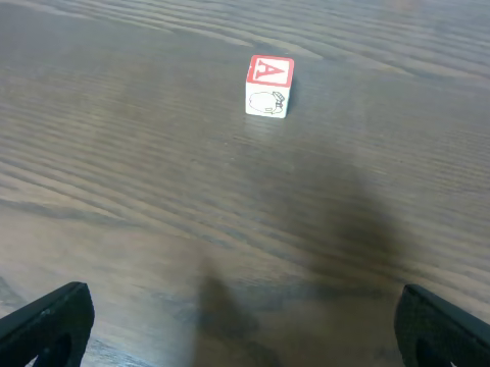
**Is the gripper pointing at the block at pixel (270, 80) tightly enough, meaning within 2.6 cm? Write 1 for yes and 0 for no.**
0

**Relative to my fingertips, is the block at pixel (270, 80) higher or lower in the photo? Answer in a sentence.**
In the photo, the block at pixel (270, 80) appears higher than the fingertips.

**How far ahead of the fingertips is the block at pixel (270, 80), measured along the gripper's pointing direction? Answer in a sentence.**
The block at pixel (270, 80) is 16.2 cm ahead.

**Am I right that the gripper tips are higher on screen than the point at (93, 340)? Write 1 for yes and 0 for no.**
1.

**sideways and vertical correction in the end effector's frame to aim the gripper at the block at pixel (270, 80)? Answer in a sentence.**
Move the gripper 2.0 cm right and 3.7 cm up.

